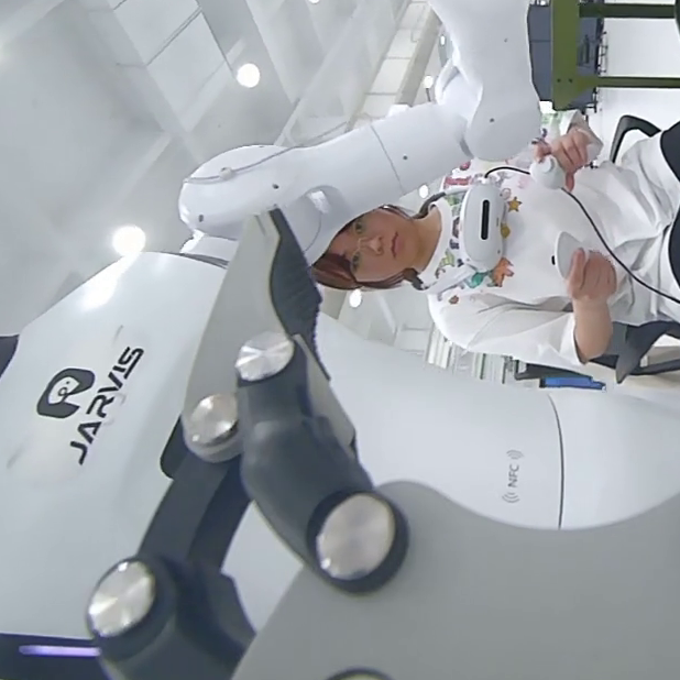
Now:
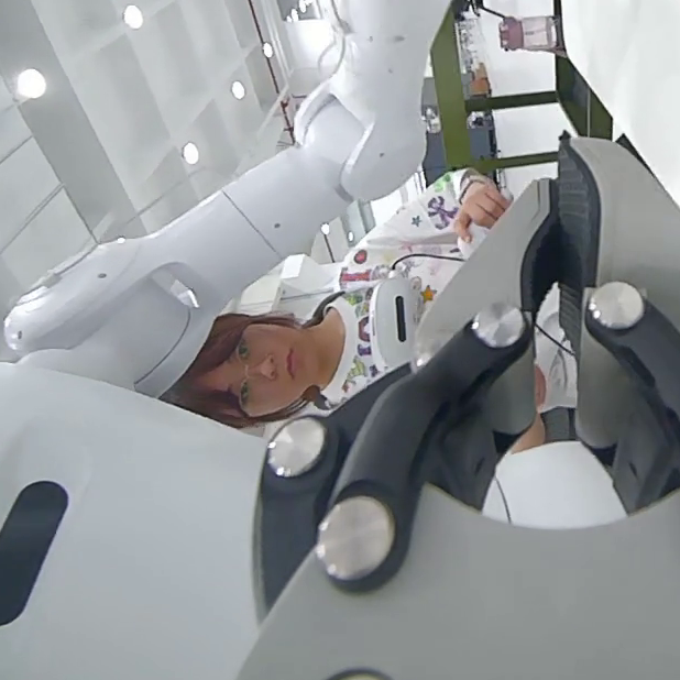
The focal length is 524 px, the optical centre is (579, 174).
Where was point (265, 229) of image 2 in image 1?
[396, 160]
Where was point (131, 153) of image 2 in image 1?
out of view
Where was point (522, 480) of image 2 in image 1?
[580, 421]
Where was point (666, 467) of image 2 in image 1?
on the gripper
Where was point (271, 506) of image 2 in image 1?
on the gripper
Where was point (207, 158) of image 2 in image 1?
out of view
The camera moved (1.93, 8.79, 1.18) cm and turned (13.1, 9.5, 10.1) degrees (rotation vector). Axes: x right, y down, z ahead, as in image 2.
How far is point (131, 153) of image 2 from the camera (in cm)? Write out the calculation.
Match in image 1: out of view, so can't triangulate
Estimated depth: about 473.2 cm
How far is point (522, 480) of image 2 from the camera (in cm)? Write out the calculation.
Match in image 1: (580, 421)
Lens distortion: too large to triangulate
Estimated depth: about 36.7 cm
